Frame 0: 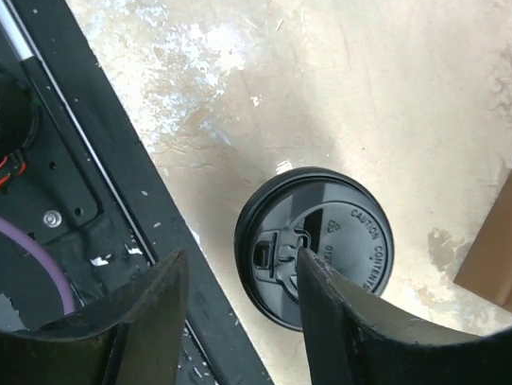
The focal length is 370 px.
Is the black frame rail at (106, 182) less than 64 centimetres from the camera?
yep

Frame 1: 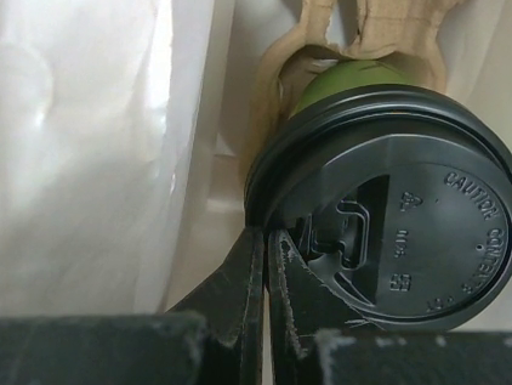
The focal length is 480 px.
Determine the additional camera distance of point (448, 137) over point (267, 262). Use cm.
2.1

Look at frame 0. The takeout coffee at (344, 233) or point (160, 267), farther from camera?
takeout coffee at (344, 233)

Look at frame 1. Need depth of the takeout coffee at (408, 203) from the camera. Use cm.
14.4

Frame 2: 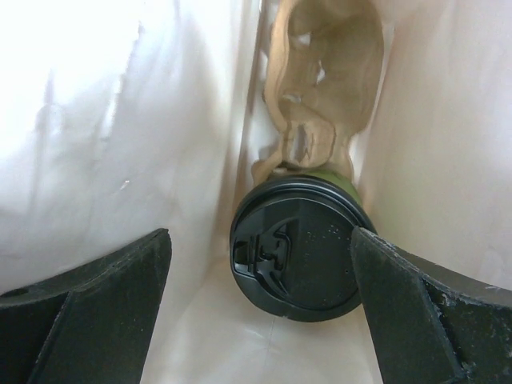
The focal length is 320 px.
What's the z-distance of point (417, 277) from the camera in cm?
8.6

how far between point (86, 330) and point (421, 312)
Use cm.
8.7

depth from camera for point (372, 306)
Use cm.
11.9

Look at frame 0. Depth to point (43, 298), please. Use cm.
28.0

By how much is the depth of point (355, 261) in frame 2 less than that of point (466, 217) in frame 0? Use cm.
18.7

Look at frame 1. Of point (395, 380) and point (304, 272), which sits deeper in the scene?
point (304, 272)

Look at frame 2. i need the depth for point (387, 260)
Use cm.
10.5

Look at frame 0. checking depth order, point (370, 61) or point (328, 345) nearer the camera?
point (328, 345)

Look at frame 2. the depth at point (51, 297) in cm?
6.8

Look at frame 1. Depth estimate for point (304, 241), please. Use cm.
14.4

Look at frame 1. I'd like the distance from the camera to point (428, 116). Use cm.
14.1

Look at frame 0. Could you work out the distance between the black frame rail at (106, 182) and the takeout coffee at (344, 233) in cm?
19.7

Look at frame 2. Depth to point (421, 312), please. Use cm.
8.2

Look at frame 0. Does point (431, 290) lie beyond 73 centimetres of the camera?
nope

